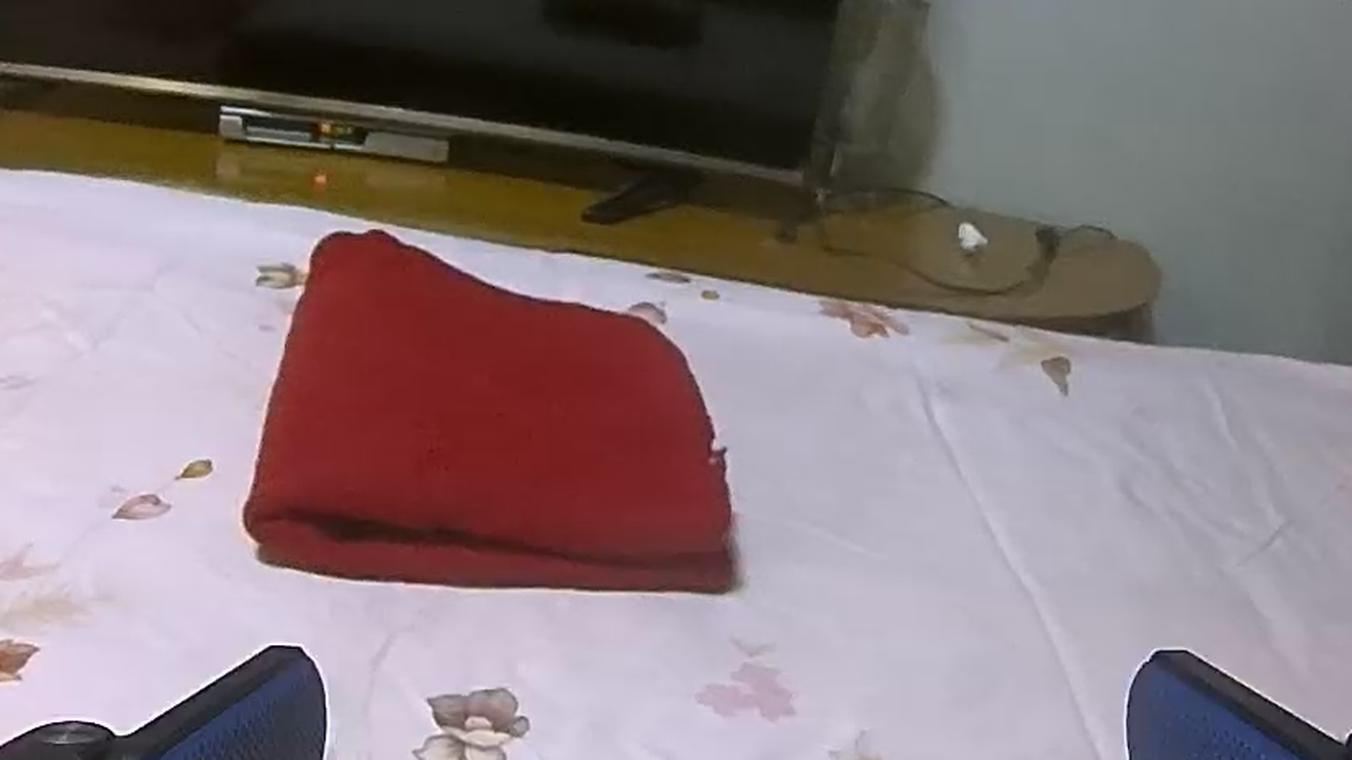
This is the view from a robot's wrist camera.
1. Moving sideways, through which edge could the red garment located at (452, 426) leave the frame only after the longer trip: left or right?
A) right B) left
A
2. Hooking the red garment located at (452, 426) and towing it rightward across the picture would take it which way, away from the centre or toward the centre?
A) toward the centre B) away from the centre
A
